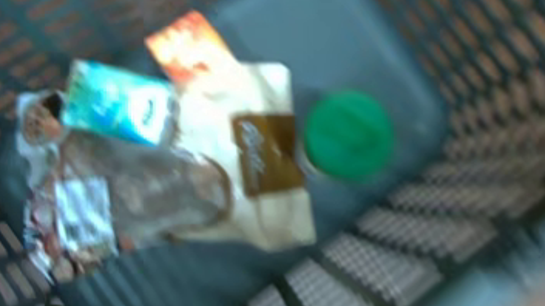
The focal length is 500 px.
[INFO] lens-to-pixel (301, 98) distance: 18 in
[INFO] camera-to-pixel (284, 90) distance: 18 in
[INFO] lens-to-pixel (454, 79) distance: 17 in
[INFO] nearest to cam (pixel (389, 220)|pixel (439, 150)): pixel (389, 220)
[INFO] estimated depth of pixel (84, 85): 16 in
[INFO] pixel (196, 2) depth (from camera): 17 in
